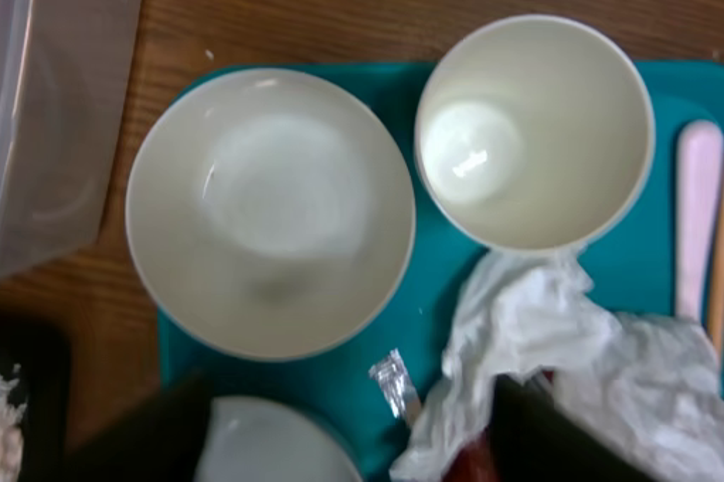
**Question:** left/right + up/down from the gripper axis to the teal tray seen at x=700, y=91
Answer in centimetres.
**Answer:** Aligning the claw with the teal tray seen at x=700, y=91 in the gripper's own frame takes 16.8 cm to the right and 3.5 cm up.

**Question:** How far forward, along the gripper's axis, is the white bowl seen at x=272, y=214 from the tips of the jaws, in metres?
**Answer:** Roughly 0.141 m.

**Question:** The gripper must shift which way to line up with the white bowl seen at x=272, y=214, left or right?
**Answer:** Looks like left.

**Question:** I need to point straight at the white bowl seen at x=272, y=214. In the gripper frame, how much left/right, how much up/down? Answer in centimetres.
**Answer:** In the gripper's frame, pointing the fingers straight at the white bowl seen at x=272, y=214 calls for a shift of 3.9 cm to the left and 2.5 cm down.

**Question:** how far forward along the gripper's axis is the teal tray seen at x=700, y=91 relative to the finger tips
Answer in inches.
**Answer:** Roughly 6.1 in.

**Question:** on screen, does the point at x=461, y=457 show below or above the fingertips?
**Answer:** The point at x=461, y=457 appears below the fingertips in the picture.

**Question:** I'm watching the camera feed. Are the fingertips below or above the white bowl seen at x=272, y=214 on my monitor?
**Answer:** In the photo, the fingertips are below the white bowl seen at x=272, y=214.

